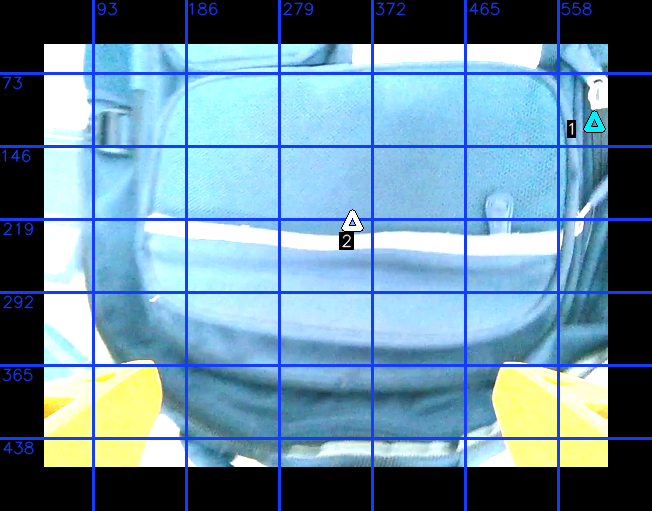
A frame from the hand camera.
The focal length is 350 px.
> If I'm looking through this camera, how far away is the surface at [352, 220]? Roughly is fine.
19 centimetres.
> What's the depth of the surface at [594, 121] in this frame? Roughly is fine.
19 centimetres.
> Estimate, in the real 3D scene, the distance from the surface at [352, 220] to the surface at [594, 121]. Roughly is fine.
14 centimetres.
